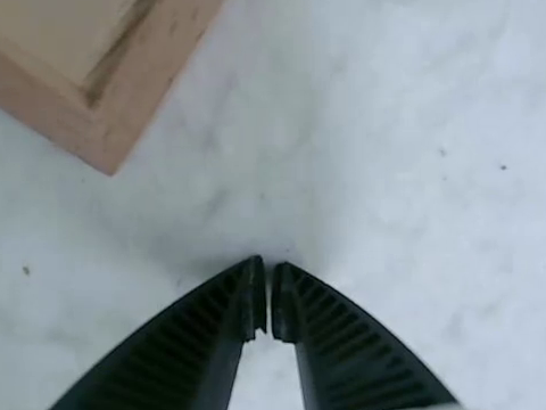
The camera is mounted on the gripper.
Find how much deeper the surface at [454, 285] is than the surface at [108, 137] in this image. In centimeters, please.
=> 2.0 centimetres.
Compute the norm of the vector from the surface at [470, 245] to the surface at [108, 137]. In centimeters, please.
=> 8.1 centimetres.
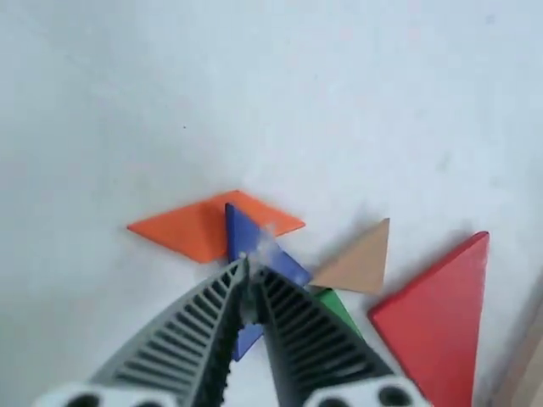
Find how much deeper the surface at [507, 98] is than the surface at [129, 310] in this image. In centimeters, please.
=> 3.7 centimetres.
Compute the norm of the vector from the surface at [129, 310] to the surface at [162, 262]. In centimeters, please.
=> 2.4 centimetres.
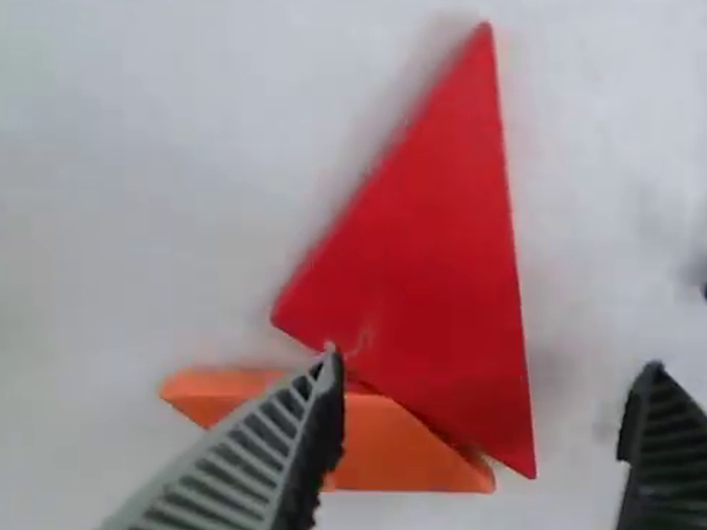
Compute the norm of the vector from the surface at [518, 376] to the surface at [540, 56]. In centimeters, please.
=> 6.5 centimetres.
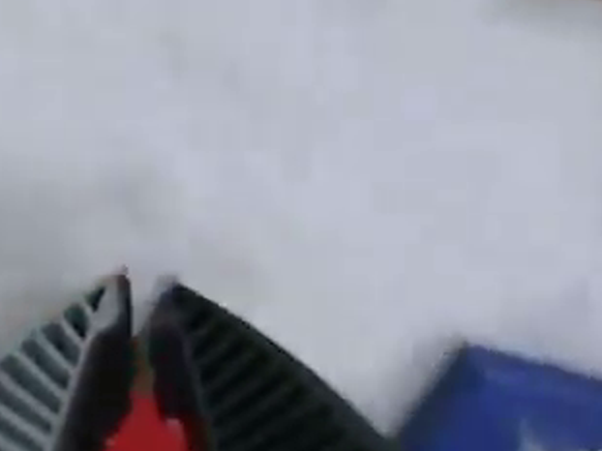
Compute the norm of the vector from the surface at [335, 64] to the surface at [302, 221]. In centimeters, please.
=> 2.7 centimetres.
